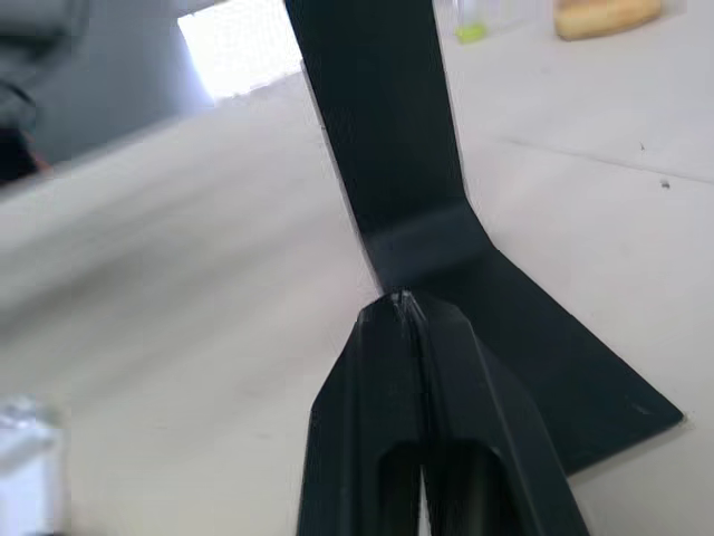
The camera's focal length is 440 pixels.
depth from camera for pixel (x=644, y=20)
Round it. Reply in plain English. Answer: The camera sees pixel (x=644, y=20) at a depth of 39 cm.
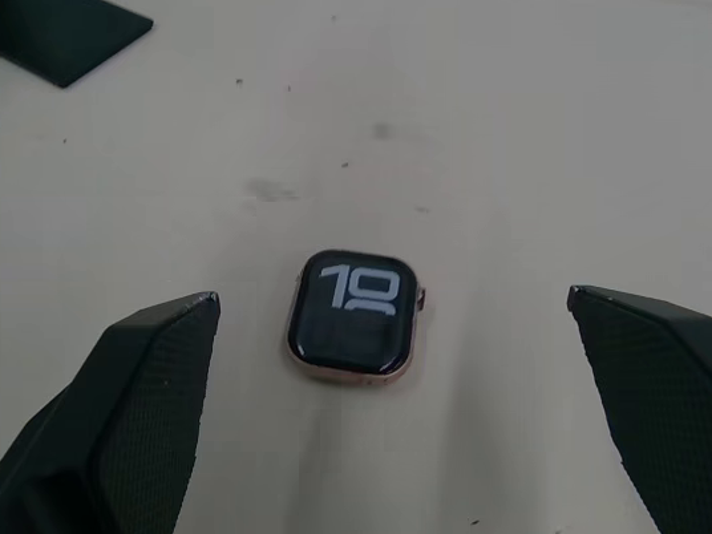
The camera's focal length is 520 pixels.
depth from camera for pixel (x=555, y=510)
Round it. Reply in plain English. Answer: The camera sees pixel (x=555, y=510) at a depth of 13 cm.
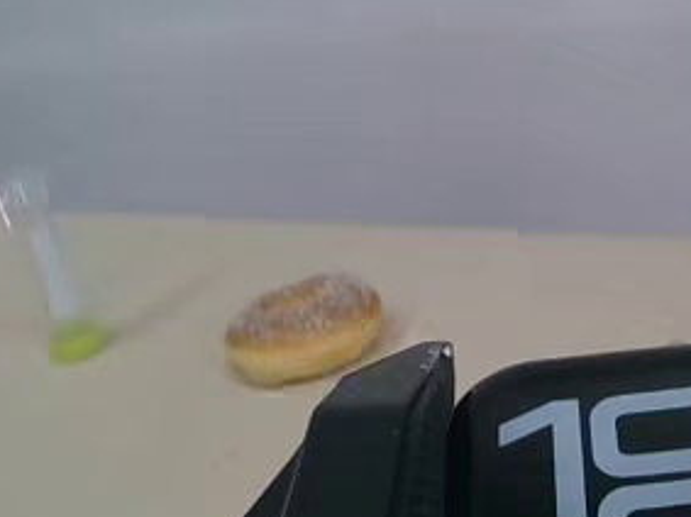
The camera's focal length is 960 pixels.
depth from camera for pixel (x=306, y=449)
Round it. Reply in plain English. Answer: The camera sees pixel (x=306, y=449) at a depth of 7 cm.
